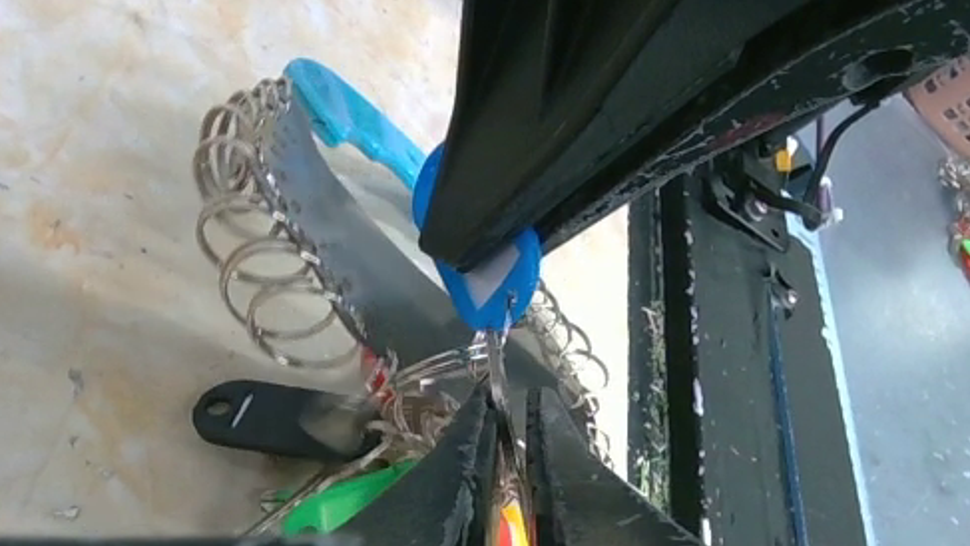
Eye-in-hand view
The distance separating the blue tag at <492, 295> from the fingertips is 2.3 cm.
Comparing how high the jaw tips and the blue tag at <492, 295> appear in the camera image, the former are lower.
